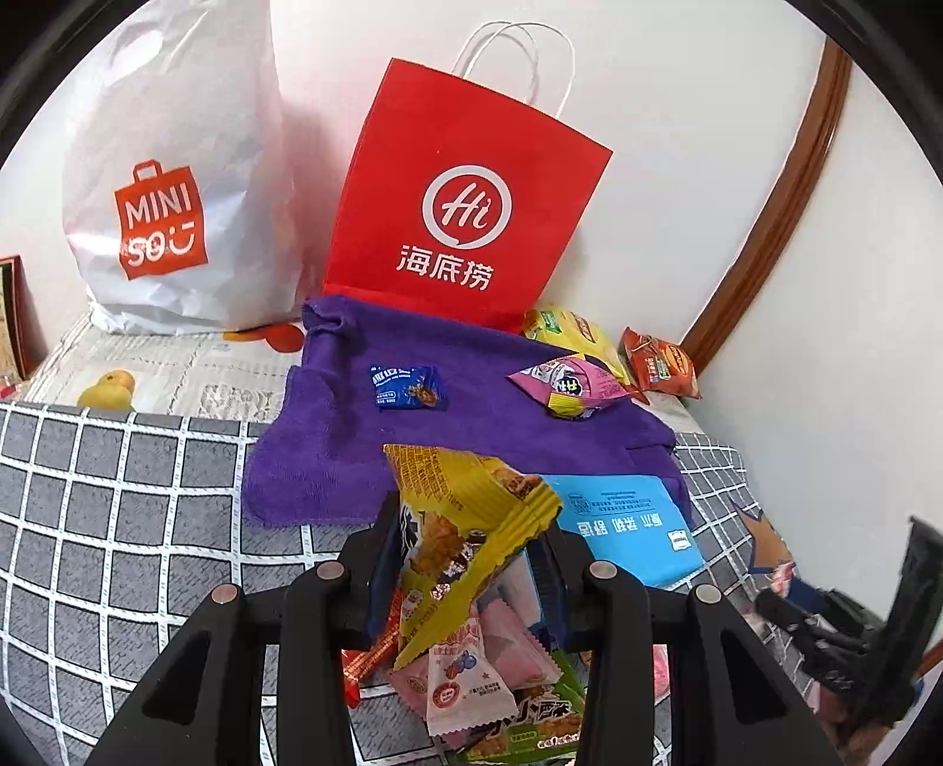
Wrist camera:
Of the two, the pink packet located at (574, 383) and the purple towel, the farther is the pink packet.
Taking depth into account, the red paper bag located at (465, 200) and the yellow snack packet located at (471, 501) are 291 mm apart.
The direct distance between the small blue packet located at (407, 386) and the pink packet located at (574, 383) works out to 159 mm.
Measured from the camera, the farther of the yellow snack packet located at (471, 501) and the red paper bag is the red paper bag.
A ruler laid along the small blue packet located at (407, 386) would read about 57 mm.
